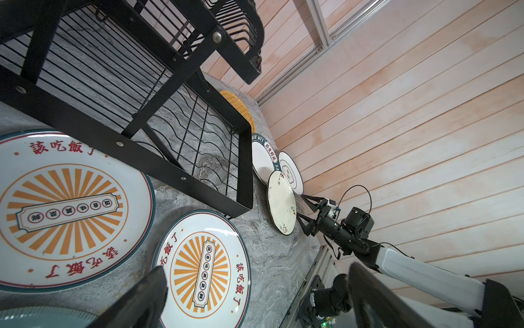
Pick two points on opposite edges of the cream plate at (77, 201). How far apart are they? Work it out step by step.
Physical size ~ 17.0 cm
Edge pixels: (77, 140), (77, 285)
Size in pixels = 285 - 140 = 145 px
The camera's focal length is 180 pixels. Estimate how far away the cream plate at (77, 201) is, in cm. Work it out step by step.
Distance = focal length * physical size / size in pixels = 180 * 17.0 / 145 = 21.1 cm
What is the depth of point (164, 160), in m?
0.272
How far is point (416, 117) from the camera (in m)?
0.670
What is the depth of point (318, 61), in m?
0.824
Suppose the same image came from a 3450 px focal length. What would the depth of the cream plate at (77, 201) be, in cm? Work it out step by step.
Distance = focal length * physical size / size in pixels = 3450 * 17.0 / 145 = 404.5 cm
